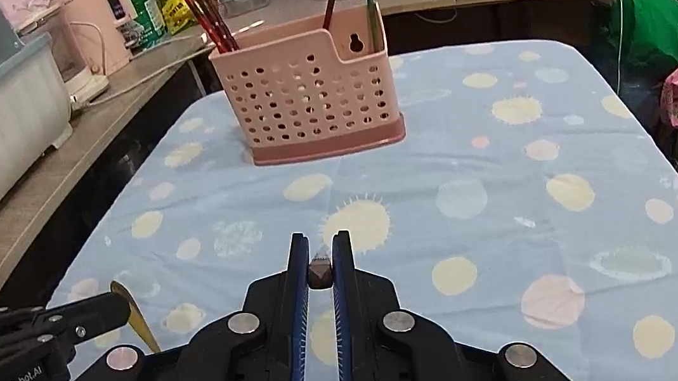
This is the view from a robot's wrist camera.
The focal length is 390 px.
Give me the depth of the pink perforated holder at pixel column 312, row 103.
a) 0.416 m
b) 0.258 m
Answer:
a
the pink perforated holder at pixel column 312, row 103, width
a) 0.732 m
b) 0.089 m
c) 0.363 m
d) 0.180 m
Answer:
d
what's the real distance the pink perforated holder at pixel column 312, row 103 to the dark brown chopstick at pixel column 319, row 272
a) 0.313 m
b) 0.212 m
Answer:
a
